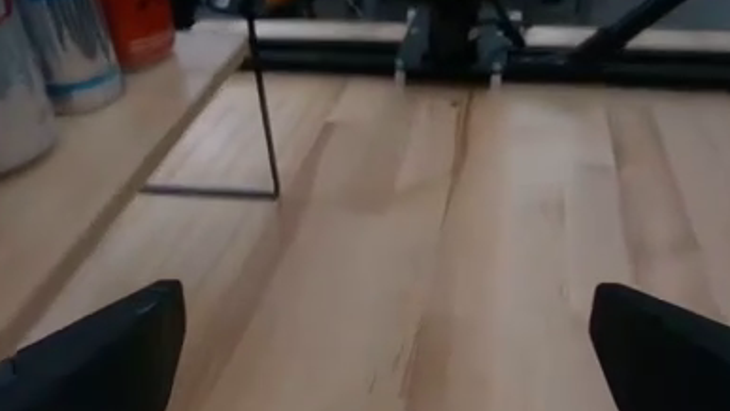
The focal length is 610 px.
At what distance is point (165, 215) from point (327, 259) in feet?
0.51

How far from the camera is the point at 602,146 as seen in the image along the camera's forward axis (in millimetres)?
576

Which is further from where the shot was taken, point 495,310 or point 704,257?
point 704,257

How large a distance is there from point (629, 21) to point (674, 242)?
0.29 meters

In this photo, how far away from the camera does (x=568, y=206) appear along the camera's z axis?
0.50 m

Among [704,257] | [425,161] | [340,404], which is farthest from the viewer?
[425,161]

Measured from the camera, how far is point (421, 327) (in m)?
0.40

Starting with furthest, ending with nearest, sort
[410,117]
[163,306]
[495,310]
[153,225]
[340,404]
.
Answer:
[410,117], [153,225], [495,310], [340,404], [163,306]

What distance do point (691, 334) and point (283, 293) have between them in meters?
0.36

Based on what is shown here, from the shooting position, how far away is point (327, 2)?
2.91 metres

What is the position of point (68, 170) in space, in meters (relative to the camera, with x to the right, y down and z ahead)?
(-0.144, -0.017, 0.289)

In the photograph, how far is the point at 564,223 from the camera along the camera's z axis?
48.0cm

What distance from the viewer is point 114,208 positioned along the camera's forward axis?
0.886 ft

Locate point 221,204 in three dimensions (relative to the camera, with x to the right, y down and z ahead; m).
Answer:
(-0.124, -0.001, 0.523)

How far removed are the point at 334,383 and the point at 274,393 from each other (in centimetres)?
3.6

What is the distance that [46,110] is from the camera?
294 millimetres

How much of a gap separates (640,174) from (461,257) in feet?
0.64

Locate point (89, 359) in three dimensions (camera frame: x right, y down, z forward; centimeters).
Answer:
(-3.3, 1.9, 7.2)

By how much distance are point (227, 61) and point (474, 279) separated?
0.23 metres

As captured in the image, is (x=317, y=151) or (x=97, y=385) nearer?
(x=97, y=385)

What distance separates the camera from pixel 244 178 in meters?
0.56

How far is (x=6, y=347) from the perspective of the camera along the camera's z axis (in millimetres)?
205

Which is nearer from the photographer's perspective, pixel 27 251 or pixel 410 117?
pixel 27 251
